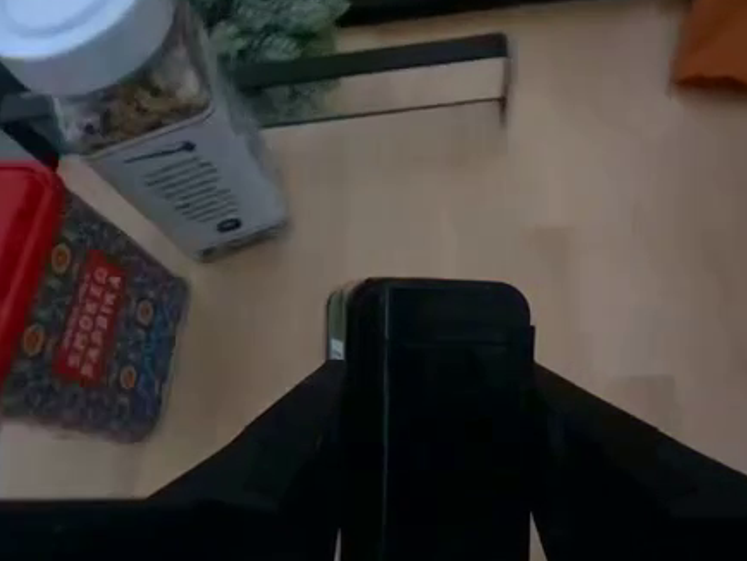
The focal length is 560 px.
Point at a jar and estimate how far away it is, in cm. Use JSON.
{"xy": [97, 35], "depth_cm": 12.3}
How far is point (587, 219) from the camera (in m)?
0.35
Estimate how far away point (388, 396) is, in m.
0.09
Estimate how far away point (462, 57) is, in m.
0.24
